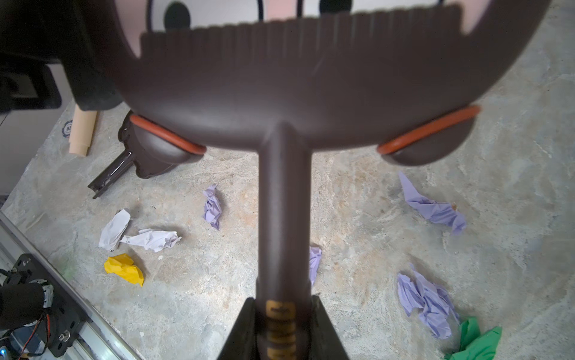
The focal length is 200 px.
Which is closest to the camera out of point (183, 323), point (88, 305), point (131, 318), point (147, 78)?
point (147, 78)

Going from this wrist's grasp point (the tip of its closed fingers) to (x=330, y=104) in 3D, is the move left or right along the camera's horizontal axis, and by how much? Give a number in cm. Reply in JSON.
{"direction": "right", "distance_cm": 1.6}

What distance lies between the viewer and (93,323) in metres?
0.343

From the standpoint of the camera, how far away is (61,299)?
13.95 inches

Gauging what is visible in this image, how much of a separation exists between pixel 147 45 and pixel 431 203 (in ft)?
1.039

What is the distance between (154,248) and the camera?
33.5 cm

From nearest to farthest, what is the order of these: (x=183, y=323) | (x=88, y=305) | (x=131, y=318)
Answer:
1. (x=183, y=323)
2. (x=131, y=318)
3. (x=88, y=305)

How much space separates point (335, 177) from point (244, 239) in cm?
16.5

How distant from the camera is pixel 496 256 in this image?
24.5cm

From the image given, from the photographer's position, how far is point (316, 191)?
1.008 feet

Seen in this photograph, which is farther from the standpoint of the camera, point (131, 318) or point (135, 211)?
point (135, 211)

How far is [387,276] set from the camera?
0.870 ft

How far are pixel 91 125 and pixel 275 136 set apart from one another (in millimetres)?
559

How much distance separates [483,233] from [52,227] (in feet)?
2.398

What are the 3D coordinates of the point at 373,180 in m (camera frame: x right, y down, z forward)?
(0.140, -0.019, 0.293)

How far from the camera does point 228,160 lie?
1.150ft

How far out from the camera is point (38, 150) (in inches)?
18.26

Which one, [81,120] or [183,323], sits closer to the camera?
[183,323]

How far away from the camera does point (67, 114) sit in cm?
46.6

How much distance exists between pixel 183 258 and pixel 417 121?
13.98 inches

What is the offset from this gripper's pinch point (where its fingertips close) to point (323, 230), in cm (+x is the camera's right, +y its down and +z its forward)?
(6.9, -0.2, 19.9)

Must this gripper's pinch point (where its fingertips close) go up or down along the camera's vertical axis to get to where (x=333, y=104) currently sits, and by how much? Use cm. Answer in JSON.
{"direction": "up", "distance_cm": 7.5}

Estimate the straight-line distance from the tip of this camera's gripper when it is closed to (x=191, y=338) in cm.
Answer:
28.7

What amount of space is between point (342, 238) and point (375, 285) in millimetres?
68

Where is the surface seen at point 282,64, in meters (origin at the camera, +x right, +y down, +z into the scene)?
(0.001, -0.035, 0.057)

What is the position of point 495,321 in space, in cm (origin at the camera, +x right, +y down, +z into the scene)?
(25.4, 13.5, 23.3)

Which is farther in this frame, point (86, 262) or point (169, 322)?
point (86, 262)
